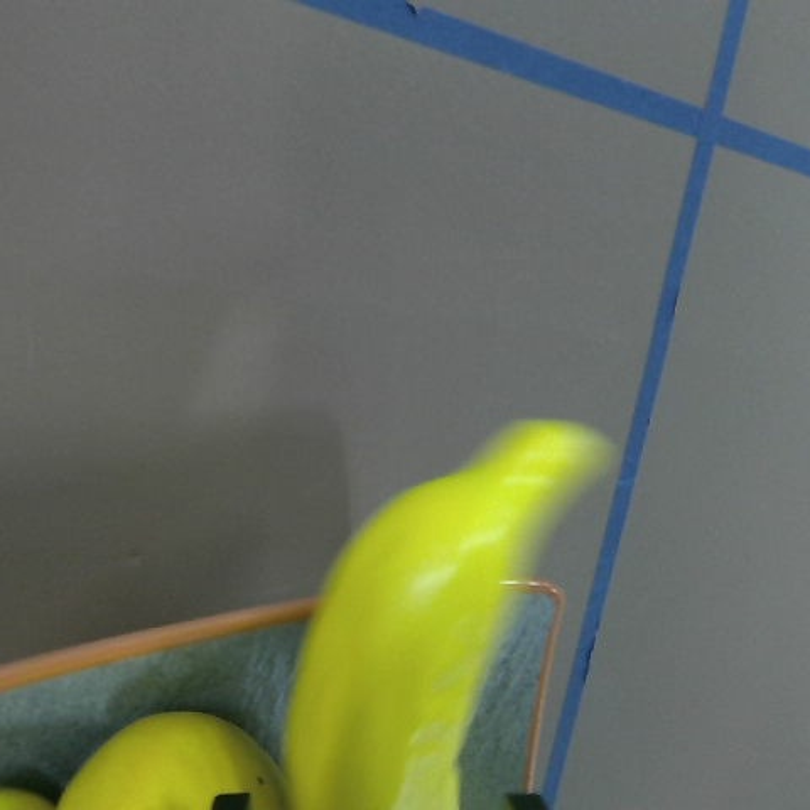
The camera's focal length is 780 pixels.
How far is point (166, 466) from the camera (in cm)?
22.6
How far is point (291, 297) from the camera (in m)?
0.23
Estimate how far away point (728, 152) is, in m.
0.30
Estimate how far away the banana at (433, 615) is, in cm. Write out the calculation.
Real size ≈ 4.2 cm
Opposite edges: (331, 570), (496, 643)
Apparent size = √((496 - 331)² + (643 - 570)²) = 180 px
Distance = focal length × real size / apparent size = 780 × 4.2 / 180 = 18.2 cm
